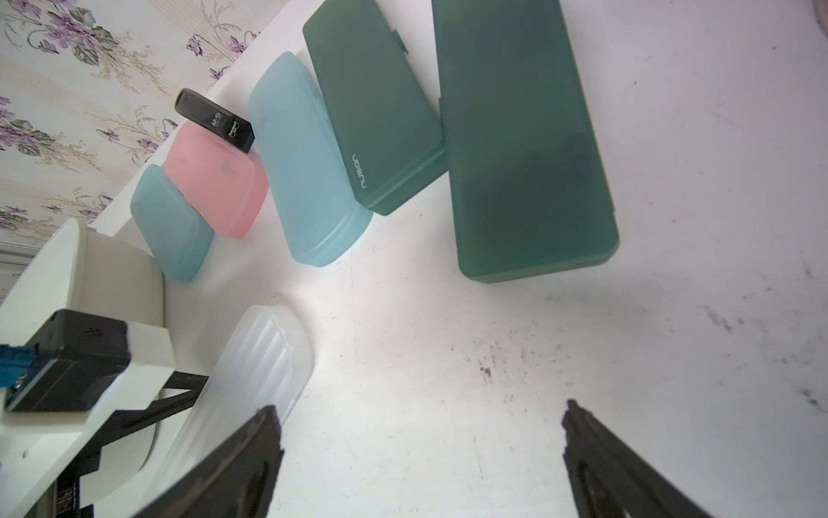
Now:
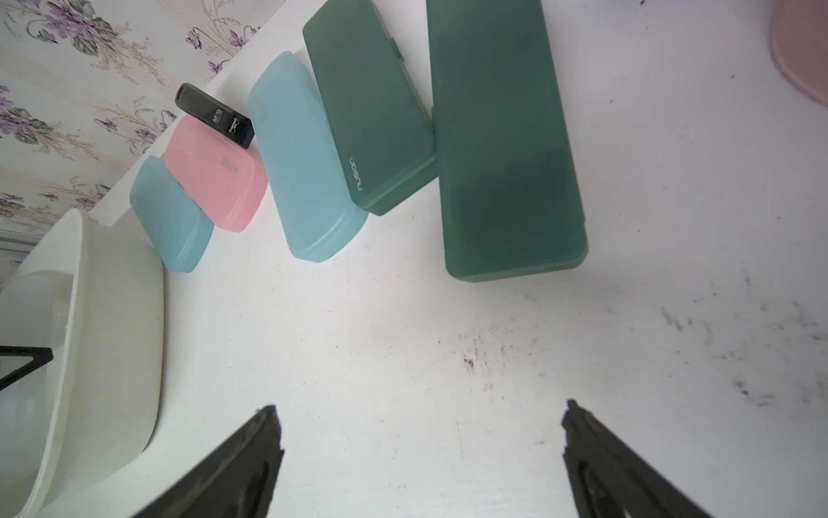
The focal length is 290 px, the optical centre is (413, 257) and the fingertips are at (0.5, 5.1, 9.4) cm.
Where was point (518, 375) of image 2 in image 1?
[541, 384]
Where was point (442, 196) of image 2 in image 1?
[453, 191]
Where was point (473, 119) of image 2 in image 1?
[485, 107]
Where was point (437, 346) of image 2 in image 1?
[449, 354]
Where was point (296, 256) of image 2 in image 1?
[297, 260]
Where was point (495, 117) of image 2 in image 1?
[508, 104]
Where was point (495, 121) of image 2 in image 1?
[509, 108]
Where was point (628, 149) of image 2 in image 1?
[658, 133]
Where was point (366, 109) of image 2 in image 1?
[369, 104]
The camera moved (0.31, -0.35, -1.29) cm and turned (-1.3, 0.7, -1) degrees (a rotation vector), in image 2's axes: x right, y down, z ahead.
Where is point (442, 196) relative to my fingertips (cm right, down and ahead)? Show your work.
Match in image 1: (453, 191)
Lens distortion: small
With the camera's turn undone = (453, 191) rotated by (1.3, -0.7, 1) degrees = (451, 185)
Disparity in y = 185 - 196 = -11 px
Pixels from centre = 185 - 257 = -72 px
Depth = (focal length * move down - pixels from centre * move ahead) / disparity = (290 * (-0.35) - (-72) * (-1.29)) / (-11) = (-101.5 - 92.88) / (-11) = -194.38 / (-11) = 17.7 cm
Right of the camera ≈ 1.8 cm
Down from the camera ≈ -3.5 cm
Offset = (right, down, depth) - fingertips = (1.8, -3.5, 17.7) - (0.5, 5.1, 9.4) = (1.3, -8.6, 8.3) cm
Between the fingers? no
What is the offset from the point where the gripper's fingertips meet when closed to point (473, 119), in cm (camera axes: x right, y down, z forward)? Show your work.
Match in image 1: (485, 107)
Lens distortion: small
With the camera's turn undone = (485, 107) rotated by (1.3, -0.7, 1) degrees = (485, 100)
Disparity in y = 100 - 119 = -19 px
Pixels from centre = 100 - 257 = -157 px
Depth = (focal length * move down - pixels from centre * move ahead) / disparity = (290 * (-0.35) - (-157) * (-1.29)) / (-19) = (-101.5 - 202.53) / (-19) = -304.03 / (-19) = 16.0 cm
Right of the camera ≈ 3.3 cm
Down from the camera ≈ -7.2 cm
Offset = (right, down, depth) - fingertips = (3.3, -7.2, 16.0) - (0.5, 5.1, 9.4) = (2.8, -12.3, 6.6) cm
Between the fingers? no
